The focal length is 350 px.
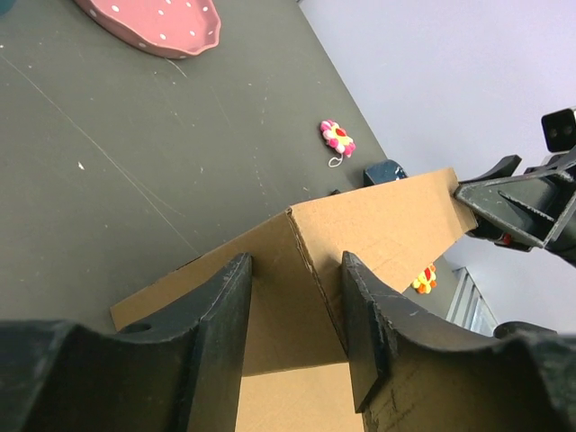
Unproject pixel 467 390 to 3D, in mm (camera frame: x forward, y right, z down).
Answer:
(45, 23, 22)

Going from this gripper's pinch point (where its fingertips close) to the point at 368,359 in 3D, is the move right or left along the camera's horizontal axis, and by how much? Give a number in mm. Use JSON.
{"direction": "right", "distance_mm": 18}

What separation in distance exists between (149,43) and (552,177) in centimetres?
39.3

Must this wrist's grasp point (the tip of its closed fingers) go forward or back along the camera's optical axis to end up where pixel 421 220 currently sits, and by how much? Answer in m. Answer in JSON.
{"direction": "forward", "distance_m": 0.087}

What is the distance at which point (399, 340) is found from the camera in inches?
2.60

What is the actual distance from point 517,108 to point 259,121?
490 millimetres

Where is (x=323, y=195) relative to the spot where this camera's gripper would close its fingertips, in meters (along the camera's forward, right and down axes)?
(0.354, 0.043, -0.049)

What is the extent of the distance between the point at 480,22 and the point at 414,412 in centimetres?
75.3

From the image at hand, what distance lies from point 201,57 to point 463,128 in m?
0.520

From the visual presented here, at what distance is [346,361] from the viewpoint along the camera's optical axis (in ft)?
0.421

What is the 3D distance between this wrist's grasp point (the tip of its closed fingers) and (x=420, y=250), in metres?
0.104

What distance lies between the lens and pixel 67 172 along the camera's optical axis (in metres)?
0.262

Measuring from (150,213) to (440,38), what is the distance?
644 mm

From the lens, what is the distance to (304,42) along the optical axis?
2.218ft

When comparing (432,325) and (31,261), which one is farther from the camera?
(31,261)

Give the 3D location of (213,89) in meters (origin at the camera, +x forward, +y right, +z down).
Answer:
(0.424, -0.095, -0.154)

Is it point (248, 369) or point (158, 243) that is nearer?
point (248, 369)

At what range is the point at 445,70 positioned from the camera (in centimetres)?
67.9

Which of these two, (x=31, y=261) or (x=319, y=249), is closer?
(x=319, y=249)

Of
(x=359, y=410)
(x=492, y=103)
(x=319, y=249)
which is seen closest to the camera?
(x=359, y=410)

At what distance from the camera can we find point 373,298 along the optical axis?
9.5 centimetres

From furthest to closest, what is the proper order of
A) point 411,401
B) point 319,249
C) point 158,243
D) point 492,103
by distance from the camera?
1. point 492,103
2. point 158,243
3. point 319,249
4. point 411,401

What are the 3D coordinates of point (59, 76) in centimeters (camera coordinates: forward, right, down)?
(28.8, -19.3, -11.7)

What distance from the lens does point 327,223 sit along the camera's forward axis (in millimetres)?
152

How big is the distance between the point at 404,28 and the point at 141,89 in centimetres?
57.0

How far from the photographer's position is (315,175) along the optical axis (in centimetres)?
50.7

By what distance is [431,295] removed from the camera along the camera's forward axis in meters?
0.616
